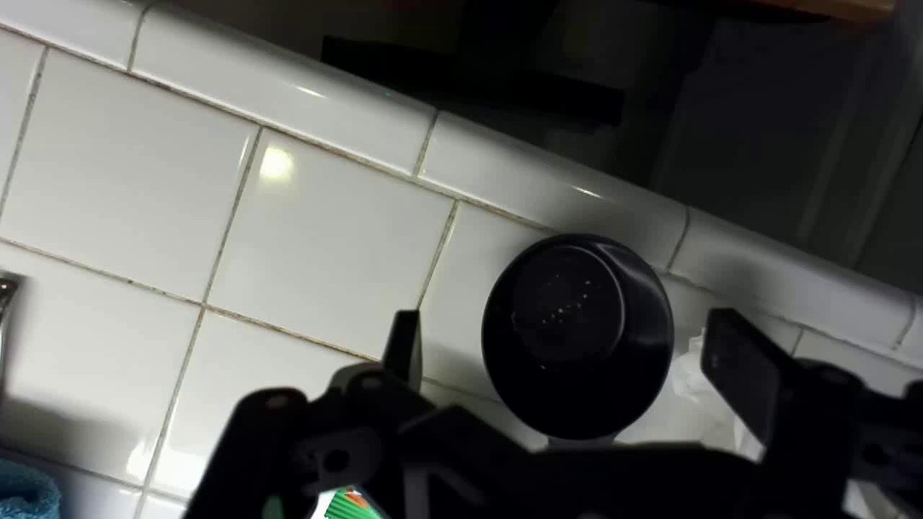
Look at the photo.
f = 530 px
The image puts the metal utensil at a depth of 28 centimeters.
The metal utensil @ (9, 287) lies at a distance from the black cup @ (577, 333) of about 31 centimeters.
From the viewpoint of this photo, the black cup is 29 centimeters away.
